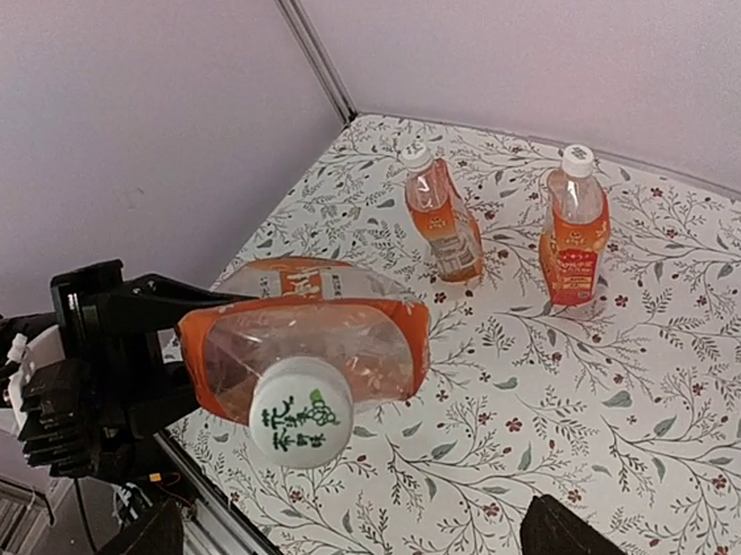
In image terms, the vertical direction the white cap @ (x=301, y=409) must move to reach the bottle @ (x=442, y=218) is up.
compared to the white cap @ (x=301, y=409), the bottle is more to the right in this shot.
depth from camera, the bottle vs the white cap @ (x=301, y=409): farther
